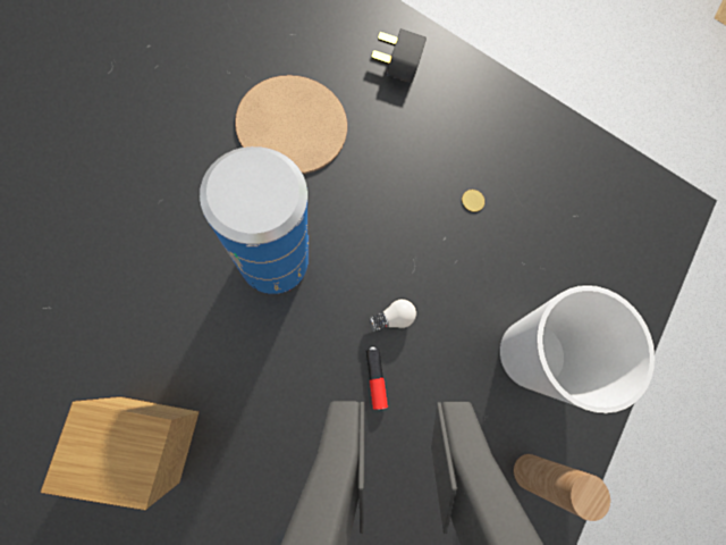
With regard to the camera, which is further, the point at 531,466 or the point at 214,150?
the point at 214,150

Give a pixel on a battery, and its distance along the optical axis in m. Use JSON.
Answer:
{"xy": [376, 378], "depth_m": 0.315}

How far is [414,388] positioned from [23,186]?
343mm

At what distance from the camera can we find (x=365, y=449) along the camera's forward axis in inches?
12.28

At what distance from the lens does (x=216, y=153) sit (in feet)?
1.162

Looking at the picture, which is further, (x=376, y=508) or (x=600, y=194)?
(x=600, y=194)

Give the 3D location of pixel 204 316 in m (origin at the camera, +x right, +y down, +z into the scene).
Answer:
(-0.121, 0.033, 0.321)

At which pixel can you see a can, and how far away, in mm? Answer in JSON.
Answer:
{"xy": [259, 216], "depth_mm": 206}

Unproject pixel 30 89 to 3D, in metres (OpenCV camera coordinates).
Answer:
(-0.275, -0.152, 0.348)

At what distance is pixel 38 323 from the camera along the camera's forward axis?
1.001ft

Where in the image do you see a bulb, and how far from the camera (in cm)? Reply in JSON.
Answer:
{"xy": [394, 316], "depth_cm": 32.0}

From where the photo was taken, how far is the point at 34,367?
29.8 cm

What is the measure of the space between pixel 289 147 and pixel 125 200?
13.8cm

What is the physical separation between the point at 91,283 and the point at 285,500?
0.704 feet

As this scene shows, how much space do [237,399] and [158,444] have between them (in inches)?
2.91

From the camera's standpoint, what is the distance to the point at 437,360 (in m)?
0.335

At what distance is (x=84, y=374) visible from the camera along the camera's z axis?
0.986 feet

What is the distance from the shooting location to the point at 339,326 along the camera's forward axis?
332mm

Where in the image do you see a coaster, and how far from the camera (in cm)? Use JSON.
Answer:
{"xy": [293, 120], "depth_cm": 36.6}

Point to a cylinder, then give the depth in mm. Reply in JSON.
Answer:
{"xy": [564, 486], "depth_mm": 260}

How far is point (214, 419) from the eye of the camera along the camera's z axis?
0.997 ft

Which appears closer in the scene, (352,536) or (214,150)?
(352,536)

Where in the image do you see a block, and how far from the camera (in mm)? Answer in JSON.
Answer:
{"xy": [120, 452], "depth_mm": 236}
